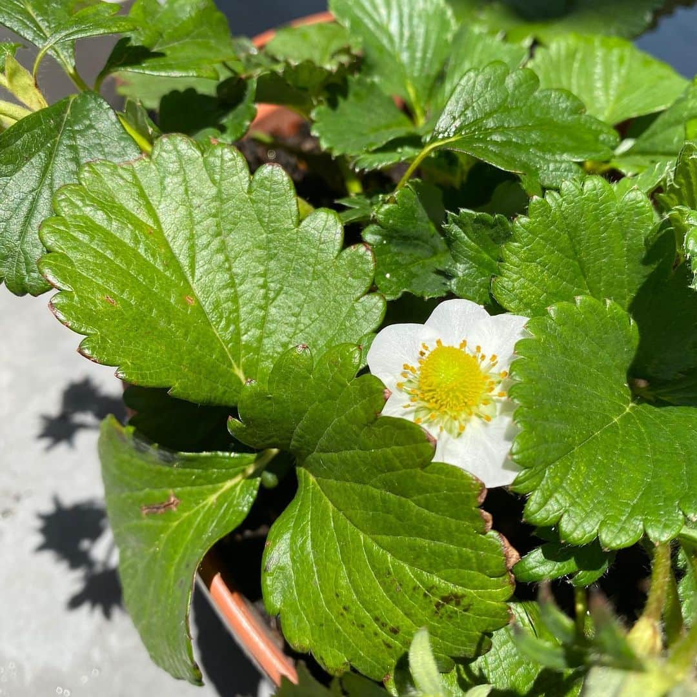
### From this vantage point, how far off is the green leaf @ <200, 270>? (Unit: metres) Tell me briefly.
The range from the camera to the green leaf @ <200, 270> is 0.196m.

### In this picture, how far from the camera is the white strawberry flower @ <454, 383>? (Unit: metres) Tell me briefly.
The camera sees the white strawberry flower @ <454, 383> at a depth of 0.181m.

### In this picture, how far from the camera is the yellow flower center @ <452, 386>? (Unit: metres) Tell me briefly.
The range from the camera to the yellow flower center @ <452, 386> is 0.182m.

